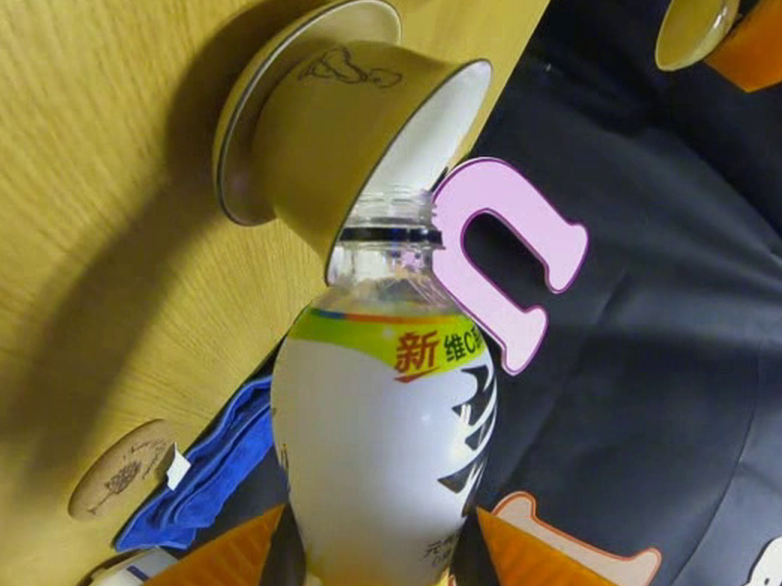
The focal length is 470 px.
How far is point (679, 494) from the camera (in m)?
0.634
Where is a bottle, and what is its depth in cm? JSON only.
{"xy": [386, 368], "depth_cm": 11.5}
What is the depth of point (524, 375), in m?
0.748
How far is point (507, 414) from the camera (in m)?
0.712
